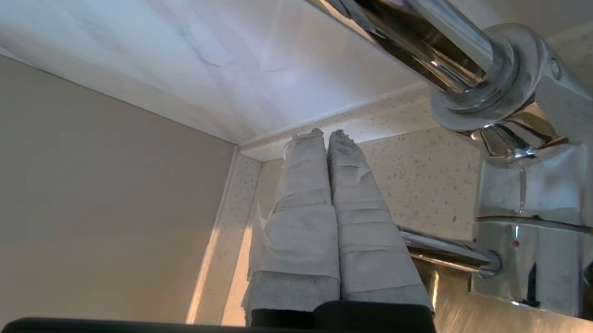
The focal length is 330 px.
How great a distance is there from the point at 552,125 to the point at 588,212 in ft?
0.115

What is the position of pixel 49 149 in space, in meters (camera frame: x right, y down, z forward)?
(-0.287, -0.019, 0.380)

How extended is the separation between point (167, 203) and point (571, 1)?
0.442 meters

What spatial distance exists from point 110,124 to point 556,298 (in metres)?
0.452

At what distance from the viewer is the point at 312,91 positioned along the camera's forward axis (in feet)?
0.927

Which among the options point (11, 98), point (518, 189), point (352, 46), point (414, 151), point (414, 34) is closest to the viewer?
point (414, 34)

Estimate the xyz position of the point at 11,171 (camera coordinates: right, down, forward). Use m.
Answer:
(-0.316, 0.005, 0.360)

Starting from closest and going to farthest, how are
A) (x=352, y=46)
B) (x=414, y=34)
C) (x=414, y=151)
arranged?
1. (x=414, y=34)
2. (x=352, y=46)
3. (x=414, y=151)

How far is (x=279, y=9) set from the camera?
0.194 metres

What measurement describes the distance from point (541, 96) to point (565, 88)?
0.040 ft

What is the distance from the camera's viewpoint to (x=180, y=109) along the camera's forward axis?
0.406 meters

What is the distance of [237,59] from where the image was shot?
0.262 metres

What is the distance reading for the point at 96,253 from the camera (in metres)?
0.402

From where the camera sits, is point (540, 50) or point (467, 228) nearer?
point (540, 50)

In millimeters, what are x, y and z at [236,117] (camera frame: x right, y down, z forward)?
(-72, -58, 394)

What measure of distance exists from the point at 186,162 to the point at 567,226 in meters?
0.427

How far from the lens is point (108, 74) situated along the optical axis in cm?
35.2

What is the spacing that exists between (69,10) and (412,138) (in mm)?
288

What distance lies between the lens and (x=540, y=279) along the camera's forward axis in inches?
4.81

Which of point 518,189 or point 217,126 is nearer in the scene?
point 518,189

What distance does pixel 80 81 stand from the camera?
1.275 ft

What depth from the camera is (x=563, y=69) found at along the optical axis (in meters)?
0.117

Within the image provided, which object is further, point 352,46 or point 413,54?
point 352,46
